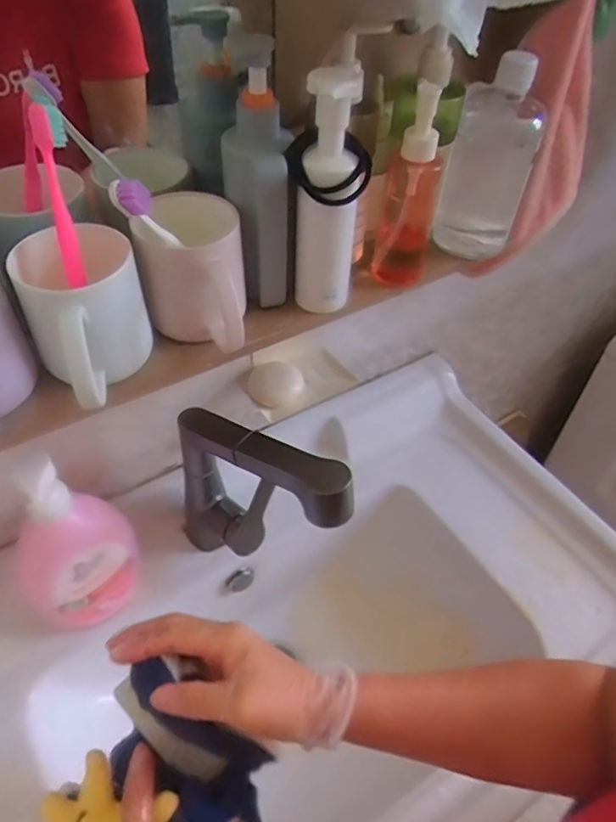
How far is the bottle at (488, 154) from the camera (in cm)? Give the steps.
Edges: (521, 50), (466, 260)
Physical size ≈ 19.6 cm
Size in pixels = √((521 - 466)² + (260 - 50)²) = 217 px
Focal length ≈ 570 px
Depth = focal length × physical size / size in pixels = 570 × 19.6 / 217 = 51.5 cm
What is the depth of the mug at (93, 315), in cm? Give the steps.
Edges: (37, 231), (105, 405)
Physical size ≈ 12.9 cm
Size in pixels = √((105 - 37)² + (405 - 231)²) = 187 px
Depth = focal length × physical size / size in pixels = 570 × 12.9 / 187 = 39.3 cm
